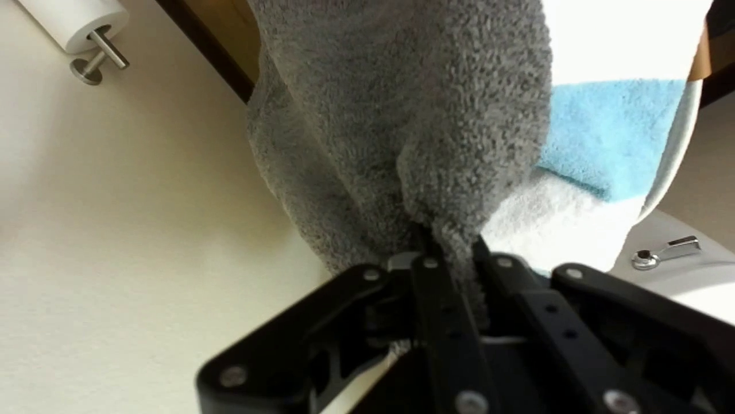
Query: Tell me how far into the scene the gray towel near <368, 103> sits, measured from the camera. Answer in m.
Result: 0.160 metres.
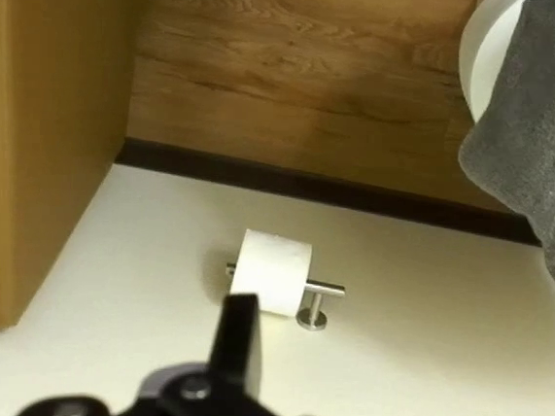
Query: Tell me how far into the scene the white bin near <479, 58> sits, measured from the camera. Answer in m.
Result: 0.945 metres.
